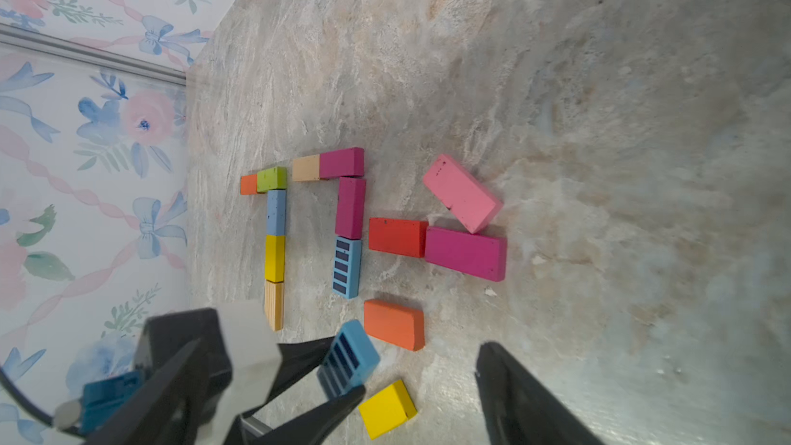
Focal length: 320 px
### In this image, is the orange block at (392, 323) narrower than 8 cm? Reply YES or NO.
YES

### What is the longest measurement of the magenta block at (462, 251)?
6.2 cm

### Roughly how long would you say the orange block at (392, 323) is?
6.2 cm

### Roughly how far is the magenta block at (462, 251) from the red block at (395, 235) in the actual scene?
6.7 cm

